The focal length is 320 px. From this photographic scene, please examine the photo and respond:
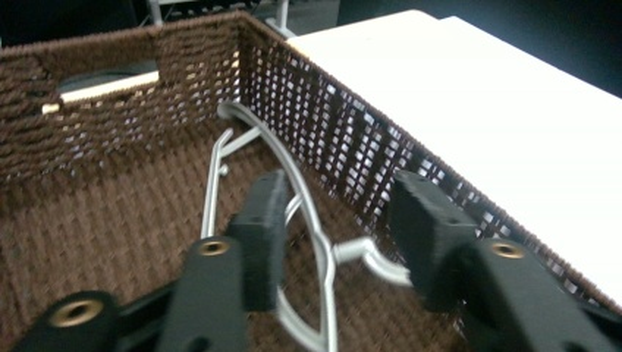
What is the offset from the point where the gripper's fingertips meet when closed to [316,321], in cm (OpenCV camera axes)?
(-0.6, 10.4, 13.0)

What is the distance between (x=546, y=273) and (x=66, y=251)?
30.5 centimetres

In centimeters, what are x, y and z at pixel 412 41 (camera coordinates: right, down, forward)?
(19.8, -26.2, 61.7)

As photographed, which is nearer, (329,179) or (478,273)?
(478,273)

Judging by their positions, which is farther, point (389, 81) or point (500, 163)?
point (389, 81)

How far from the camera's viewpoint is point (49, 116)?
10.21 inches

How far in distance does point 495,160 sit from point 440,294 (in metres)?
0.41

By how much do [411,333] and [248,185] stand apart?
194mm

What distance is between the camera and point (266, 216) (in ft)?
0.26

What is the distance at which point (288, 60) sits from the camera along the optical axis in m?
0.29

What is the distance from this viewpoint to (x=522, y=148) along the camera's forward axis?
44.5cm

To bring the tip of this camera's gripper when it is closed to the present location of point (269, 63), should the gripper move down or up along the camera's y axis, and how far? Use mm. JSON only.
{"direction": "up", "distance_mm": 118}

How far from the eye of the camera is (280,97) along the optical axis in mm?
321

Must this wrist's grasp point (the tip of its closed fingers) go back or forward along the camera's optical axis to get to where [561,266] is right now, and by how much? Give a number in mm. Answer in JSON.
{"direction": "forward", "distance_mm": 58}

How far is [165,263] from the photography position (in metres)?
0.25

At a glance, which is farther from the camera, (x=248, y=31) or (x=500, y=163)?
(x=500, y=163)

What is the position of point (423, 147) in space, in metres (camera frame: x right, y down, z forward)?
(0.076, -0.019, 0.215)

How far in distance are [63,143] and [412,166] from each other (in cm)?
29.6

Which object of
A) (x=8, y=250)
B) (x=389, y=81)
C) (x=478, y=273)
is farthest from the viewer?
(x=389, y=81)

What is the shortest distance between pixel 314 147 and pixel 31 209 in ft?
0.82

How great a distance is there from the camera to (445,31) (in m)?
0.67

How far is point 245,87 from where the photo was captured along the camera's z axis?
36.3cm

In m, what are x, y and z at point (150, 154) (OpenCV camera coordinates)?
(-0.163, -0.022, 0.322)

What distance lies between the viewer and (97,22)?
4.104ft

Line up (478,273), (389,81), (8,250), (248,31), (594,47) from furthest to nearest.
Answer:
(594,47), (389,81), (248,31), (8,250), (478,273)

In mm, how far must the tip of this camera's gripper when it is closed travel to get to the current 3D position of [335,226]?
187

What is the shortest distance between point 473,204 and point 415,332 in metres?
0.12
